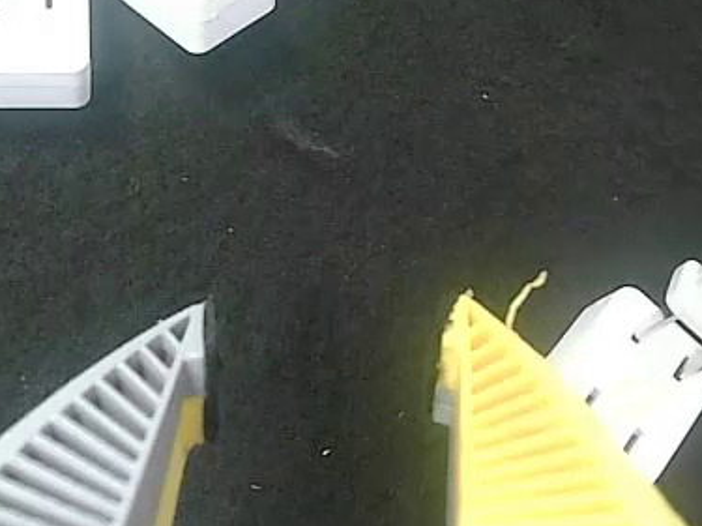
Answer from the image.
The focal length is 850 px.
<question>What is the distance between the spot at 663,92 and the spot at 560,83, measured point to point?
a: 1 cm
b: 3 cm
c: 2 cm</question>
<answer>b</answer>
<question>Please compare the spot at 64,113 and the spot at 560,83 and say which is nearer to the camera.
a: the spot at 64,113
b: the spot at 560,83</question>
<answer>a</answer>
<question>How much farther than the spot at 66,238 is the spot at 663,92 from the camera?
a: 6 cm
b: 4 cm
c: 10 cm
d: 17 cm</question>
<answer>a</answer>
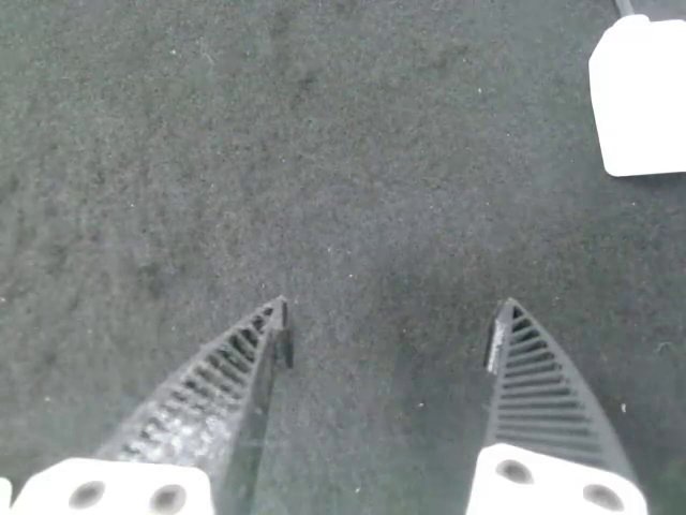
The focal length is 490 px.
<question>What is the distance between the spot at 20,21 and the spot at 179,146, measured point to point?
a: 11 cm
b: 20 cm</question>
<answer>a</answer>
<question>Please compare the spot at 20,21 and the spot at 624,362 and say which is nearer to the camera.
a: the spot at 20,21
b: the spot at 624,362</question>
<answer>b</answer>
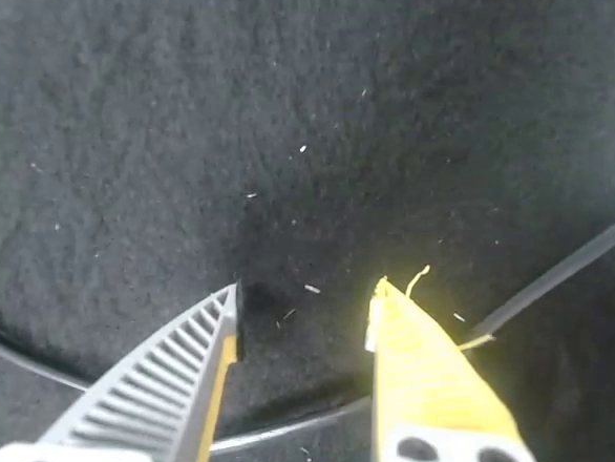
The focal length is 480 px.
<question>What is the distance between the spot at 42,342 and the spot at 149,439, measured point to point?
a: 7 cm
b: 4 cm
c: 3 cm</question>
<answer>a</answer>
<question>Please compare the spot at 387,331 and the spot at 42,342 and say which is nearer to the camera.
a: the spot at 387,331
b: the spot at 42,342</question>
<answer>a</answer>
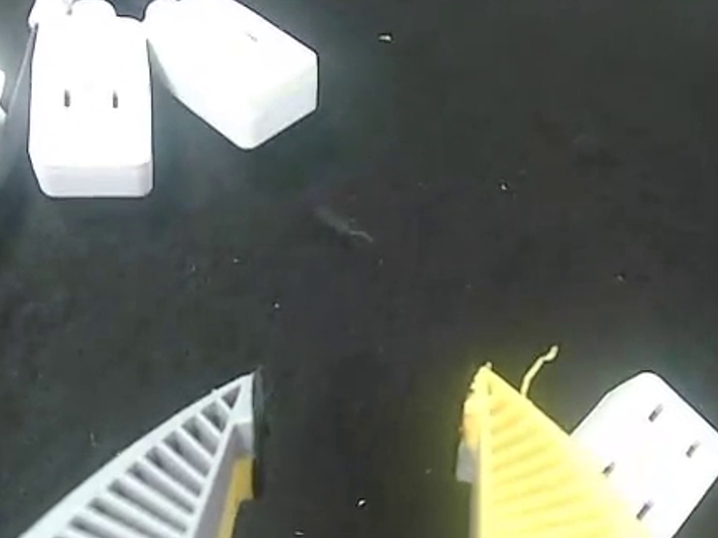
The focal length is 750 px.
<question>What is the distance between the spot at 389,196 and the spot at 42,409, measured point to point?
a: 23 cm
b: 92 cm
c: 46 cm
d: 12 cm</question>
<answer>d</answer>
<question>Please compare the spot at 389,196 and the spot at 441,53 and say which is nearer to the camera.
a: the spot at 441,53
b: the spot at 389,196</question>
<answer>b</answer>
